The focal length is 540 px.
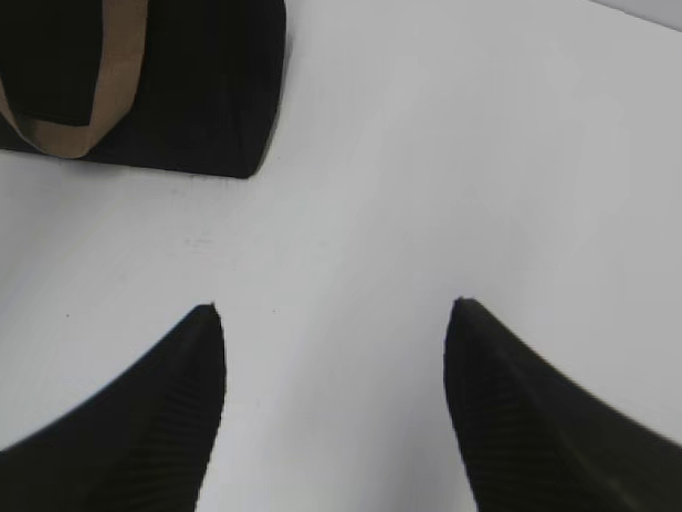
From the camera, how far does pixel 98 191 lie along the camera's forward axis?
43.6 centimetres

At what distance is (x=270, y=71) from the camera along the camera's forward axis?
428 millimetres

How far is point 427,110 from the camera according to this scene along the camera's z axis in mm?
470

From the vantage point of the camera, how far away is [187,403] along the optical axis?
9.3 cm

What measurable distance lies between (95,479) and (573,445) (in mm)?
57

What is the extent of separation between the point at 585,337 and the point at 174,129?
347 millimetres

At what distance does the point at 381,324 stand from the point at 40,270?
0.864 ft

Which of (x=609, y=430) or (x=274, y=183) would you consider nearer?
(x=609, y=430)

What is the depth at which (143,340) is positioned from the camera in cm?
40.8

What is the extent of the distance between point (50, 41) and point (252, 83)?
130 millimetres

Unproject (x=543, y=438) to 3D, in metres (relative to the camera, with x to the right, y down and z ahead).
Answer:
(0.027, 0.024, 0.074)

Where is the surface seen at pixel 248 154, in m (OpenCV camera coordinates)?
(-0.072, -0.079, 0.416)

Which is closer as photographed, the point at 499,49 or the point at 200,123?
the point at 200,123

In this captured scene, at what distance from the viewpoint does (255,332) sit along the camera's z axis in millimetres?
413

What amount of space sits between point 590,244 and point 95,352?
0.39 m

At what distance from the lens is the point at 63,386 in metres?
0.40

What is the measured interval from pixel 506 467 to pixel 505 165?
0.40 m

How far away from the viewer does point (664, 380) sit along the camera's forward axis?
41.9 centimetres

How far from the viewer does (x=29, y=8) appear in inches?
12.51

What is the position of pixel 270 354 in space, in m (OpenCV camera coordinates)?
(-0.053, 0.073, 0.409)

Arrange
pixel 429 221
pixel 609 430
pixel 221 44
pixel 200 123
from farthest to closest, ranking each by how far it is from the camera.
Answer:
pixel 429 221 → pixel 200 123 → pixel 221 44 → pixel 609 430

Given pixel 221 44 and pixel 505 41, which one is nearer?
pixel 221 44

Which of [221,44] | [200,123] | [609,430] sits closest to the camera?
[609,430]
